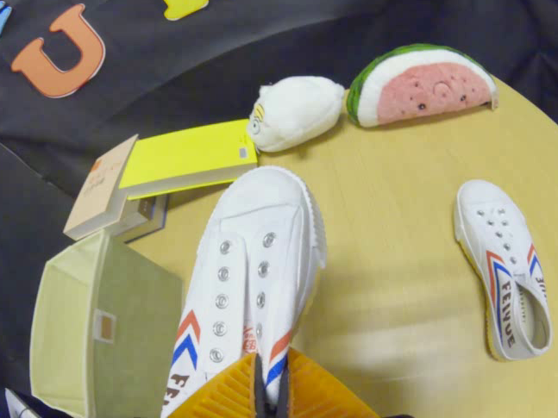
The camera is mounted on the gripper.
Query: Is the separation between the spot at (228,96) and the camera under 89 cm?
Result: Yep.
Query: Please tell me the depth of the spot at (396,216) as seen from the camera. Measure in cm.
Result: 34.8 cm.
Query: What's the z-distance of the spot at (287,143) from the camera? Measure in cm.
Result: 47.3 cm.
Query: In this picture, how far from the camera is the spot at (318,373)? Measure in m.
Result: 0.100 m.
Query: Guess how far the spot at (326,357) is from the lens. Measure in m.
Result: 0.262 m.
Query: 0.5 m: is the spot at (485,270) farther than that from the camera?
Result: Nope.
